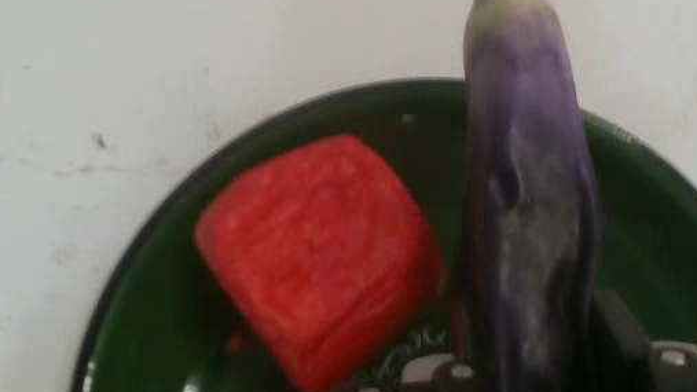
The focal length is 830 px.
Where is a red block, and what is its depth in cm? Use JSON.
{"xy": [316, 242], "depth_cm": 23.3}
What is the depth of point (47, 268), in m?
0.291
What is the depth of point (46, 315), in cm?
28.7
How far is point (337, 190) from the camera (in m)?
0.238
